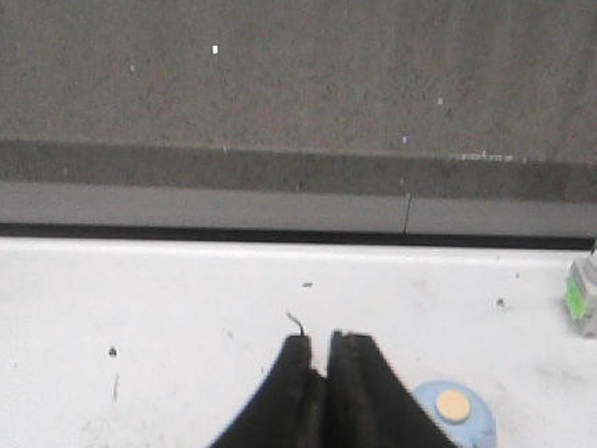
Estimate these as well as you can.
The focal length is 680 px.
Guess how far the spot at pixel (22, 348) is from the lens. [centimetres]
46cm.
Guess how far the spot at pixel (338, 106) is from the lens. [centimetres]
49cm.
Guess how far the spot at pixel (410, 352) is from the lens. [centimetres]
47cm.
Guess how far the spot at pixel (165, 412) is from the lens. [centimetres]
43cm.
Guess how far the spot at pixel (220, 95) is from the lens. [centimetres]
48cm.
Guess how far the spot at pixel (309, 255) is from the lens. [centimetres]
54cm.
